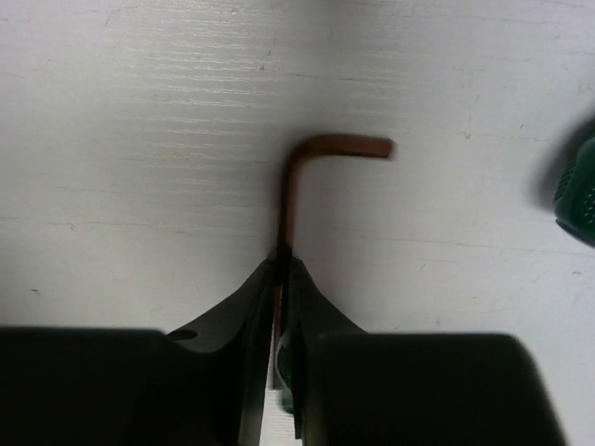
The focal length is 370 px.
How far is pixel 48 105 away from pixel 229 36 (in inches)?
2.40

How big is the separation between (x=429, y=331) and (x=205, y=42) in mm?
151

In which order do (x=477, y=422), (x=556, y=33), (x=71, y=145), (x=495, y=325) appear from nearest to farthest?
1. (x=477, y=422)
2. (x=556, y=33)
3. (x=71, y=145)
4. (x=495, y=325)

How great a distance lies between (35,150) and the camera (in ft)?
0.393

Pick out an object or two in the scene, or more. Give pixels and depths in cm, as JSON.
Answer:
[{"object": "green-handled screwdriver", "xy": [578, 197], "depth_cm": 10.5}, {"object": "thin L-shaped hex key", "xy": [296, 177], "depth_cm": 12.4}]

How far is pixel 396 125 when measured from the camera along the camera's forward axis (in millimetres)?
113

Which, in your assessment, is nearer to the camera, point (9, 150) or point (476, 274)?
point (9, 150)

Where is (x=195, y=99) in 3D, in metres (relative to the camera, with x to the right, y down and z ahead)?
(-0.031, -0.039, 0.109)

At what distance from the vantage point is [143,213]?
5.28 inches

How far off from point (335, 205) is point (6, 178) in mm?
116

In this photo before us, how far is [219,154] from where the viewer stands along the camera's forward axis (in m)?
0.120

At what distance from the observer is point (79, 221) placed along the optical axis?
0.450ft

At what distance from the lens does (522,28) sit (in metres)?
0.096

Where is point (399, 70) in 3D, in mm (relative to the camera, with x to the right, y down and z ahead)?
(29, -45, 103)

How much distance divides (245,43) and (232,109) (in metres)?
0.019

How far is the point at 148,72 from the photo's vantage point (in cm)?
10.5

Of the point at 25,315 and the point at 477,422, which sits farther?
the point at 25,315

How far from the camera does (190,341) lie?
7.0cm
